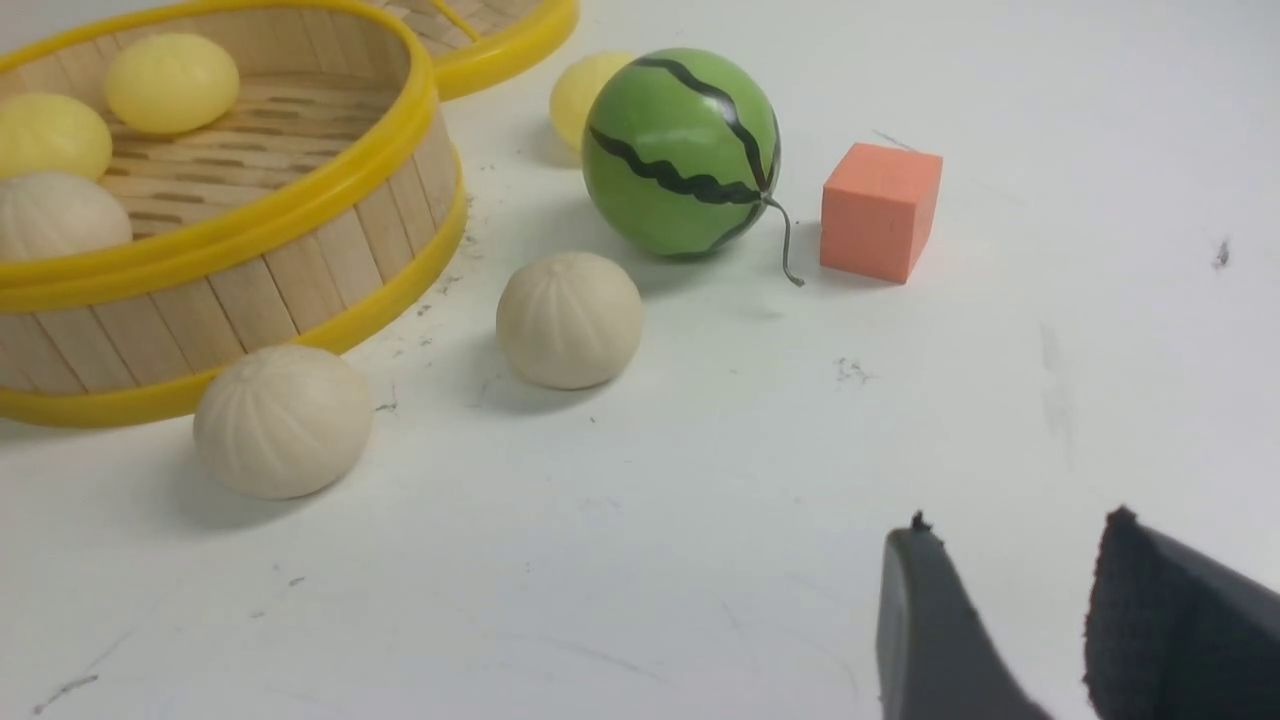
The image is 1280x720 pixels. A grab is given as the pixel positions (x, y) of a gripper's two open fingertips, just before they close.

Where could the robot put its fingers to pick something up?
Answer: [[563, 149], [800, 149]]

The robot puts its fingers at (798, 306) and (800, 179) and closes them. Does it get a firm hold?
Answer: No

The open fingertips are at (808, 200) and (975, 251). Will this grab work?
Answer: Yes

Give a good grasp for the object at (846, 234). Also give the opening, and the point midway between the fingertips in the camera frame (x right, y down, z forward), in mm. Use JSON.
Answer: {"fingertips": [[810, 218], [955, 249]], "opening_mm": 58, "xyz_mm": [85, -55, 351]}

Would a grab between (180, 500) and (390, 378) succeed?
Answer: Yes

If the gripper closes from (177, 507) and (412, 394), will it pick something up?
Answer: Yes

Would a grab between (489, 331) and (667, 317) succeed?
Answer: Yes

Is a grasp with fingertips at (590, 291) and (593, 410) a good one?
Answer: Yes

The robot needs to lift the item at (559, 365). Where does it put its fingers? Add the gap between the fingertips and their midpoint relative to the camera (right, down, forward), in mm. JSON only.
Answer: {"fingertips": [[473, 354], [672, 326]], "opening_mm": 71, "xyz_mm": [-30, -13, 319]}

